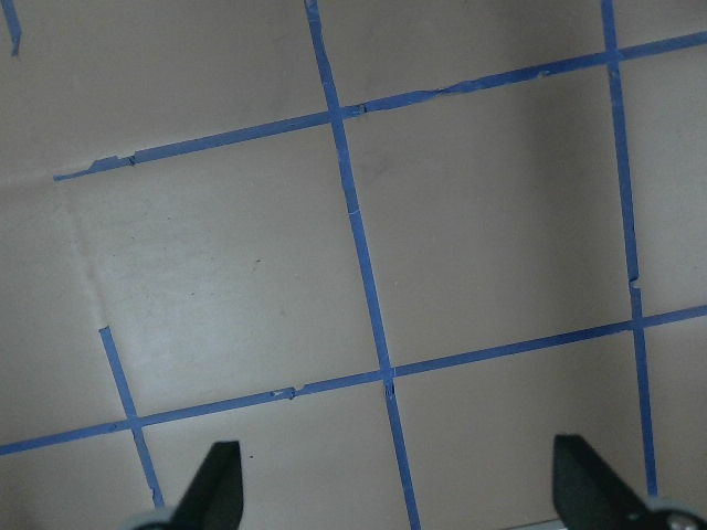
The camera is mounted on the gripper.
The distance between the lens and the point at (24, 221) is 18 inches.
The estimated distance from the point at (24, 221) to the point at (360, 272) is 12 inches.
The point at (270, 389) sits 19 inches from the camera.
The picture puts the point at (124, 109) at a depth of 17 inches.
